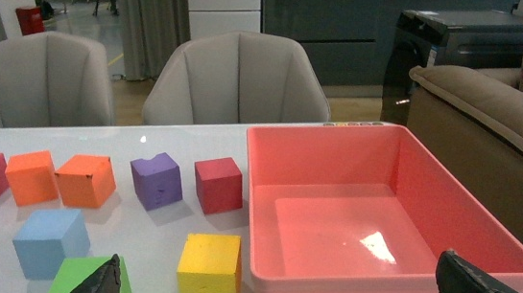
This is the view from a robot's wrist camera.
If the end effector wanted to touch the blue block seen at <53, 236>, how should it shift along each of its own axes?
Left 21.2 cm, down 20.3 cm, forward 26.5 cm.
